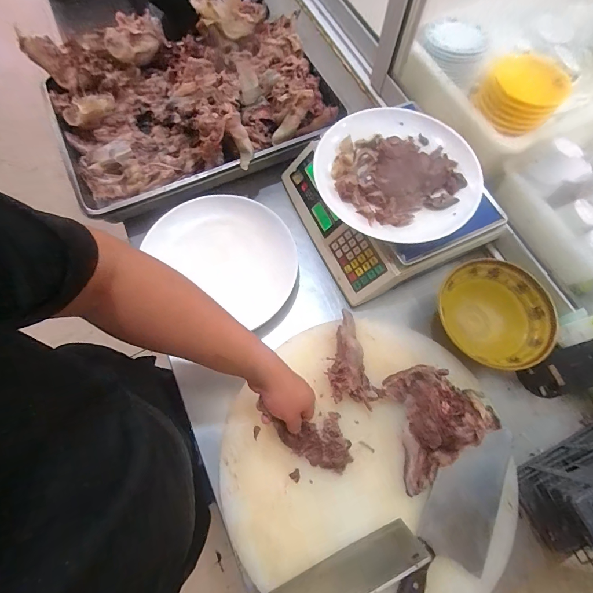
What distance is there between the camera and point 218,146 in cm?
64.5

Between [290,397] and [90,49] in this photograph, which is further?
[90,49]

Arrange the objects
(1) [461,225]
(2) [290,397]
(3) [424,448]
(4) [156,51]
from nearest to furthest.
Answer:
(2) [290,397]
(3) [424,448]
(1) [461,225]
(4) [156,51]

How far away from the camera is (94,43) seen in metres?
0.667

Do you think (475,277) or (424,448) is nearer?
(424,448)

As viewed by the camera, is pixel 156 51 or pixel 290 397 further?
pixel 156 51

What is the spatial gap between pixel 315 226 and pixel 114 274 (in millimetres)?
437

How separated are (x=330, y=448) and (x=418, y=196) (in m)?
0.445

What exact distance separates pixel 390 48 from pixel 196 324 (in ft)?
2.444

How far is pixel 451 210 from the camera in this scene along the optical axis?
1.913ft

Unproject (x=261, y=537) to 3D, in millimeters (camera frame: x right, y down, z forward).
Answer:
(-49, 336, 468)

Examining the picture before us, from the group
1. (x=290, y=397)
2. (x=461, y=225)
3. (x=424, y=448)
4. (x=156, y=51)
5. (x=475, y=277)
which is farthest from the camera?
(x=156, y=51)

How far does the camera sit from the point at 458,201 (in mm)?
589

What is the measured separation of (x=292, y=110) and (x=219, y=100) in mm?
149

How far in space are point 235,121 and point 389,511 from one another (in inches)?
27.82

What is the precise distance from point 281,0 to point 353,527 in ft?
4.211

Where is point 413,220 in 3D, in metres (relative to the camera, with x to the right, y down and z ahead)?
(0.201, -0.131, 0.577)

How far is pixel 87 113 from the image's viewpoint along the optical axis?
676 mm

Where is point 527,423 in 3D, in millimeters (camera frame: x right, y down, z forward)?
(399, 218, 578)

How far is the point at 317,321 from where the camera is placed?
2.034 feet

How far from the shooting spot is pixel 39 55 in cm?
63.4

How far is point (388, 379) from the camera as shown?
54.1 cm

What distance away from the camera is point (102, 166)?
0.685 meters
